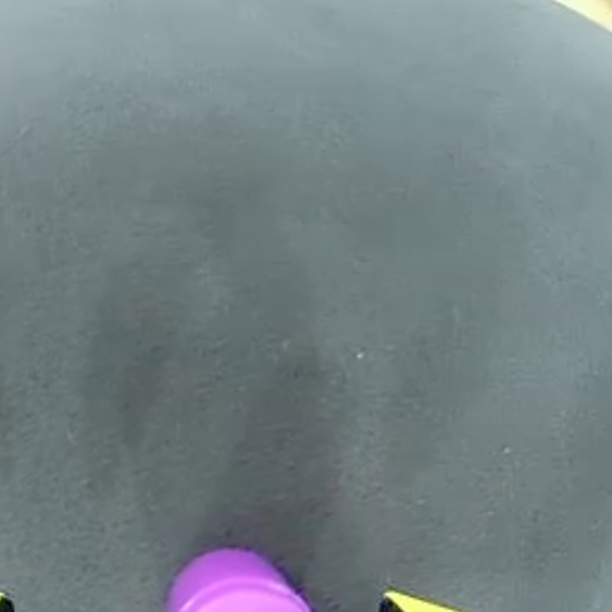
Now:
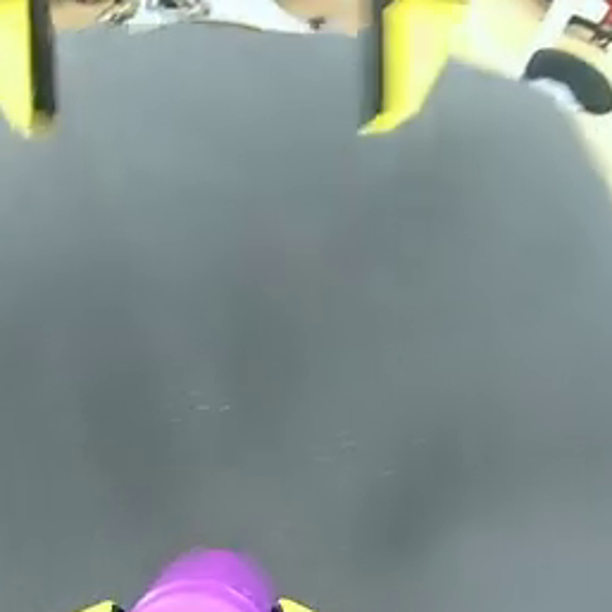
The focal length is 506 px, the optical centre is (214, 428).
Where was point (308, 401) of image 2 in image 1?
[483, 358]
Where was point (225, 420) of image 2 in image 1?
[377, 369]
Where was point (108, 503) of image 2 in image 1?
[197, 476]
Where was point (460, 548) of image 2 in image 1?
out of view
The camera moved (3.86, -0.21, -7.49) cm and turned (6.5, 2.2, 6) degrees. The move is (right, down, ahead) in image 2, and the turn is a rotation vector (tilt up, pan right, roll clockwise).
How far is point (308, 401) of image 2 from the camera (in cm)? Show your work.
In image 1: (483, 358)
Lens distortion: too large to triangulate
Depth ≈ 23.1 cm
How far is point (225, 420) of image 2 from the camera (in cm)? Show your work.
In image 1: (377, 369)
Lens distortion: too large to triangulate
Depth ≈ 22.8 cm
